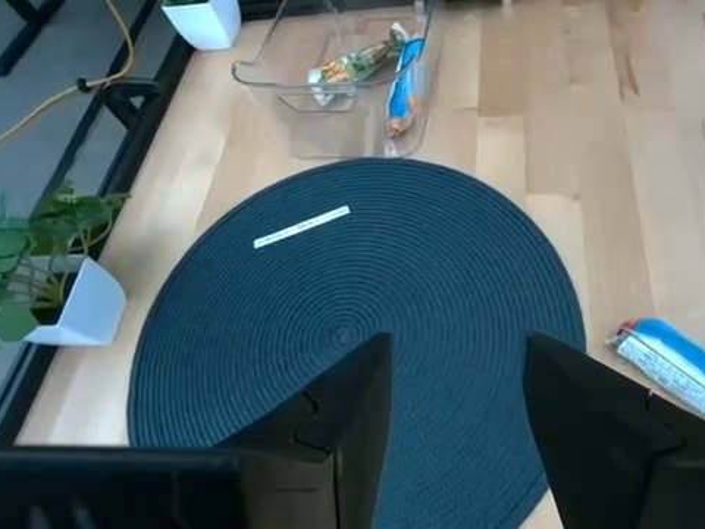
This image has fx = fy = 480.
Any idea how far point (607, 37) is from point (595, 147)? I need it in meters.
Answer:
0.165 m.
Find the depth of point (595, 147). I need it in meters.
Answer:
0.432 m.
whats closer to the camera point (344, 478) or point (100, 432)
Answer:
Point (344, 478).
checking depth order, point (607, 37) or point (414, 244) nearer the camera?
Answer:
Point (414, 244).
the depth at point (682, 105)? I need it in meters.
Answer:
0.433 m.
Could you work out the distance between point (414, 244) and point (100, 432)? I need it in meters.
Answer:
0.307 m.
